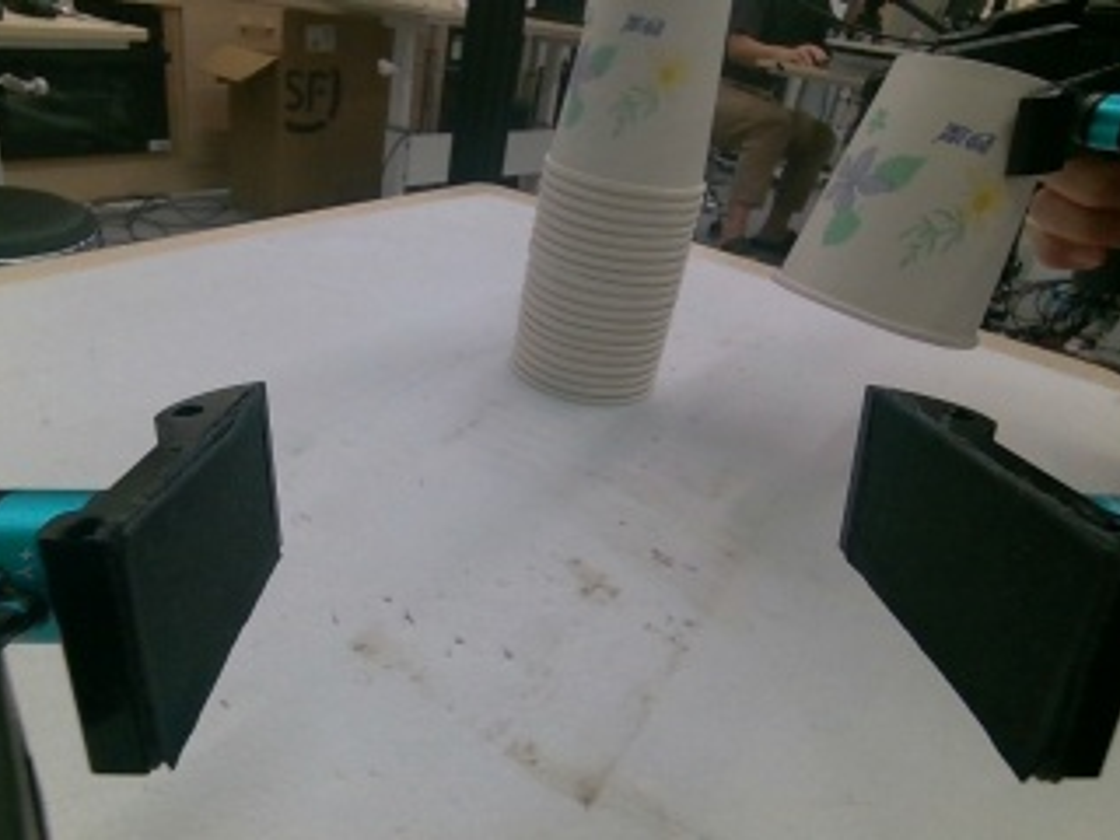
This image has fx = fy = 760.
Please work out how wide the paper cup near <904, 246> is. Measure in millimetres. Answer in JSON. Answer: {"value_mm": 58}
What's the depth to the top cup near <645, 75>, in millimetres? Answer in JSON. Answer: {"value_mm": 293}
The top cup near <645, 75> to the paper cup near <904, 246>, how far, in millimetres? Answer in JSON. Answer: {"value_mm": 119}
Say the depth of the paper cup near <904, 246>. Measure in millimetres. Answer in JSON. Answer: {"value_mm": 241}
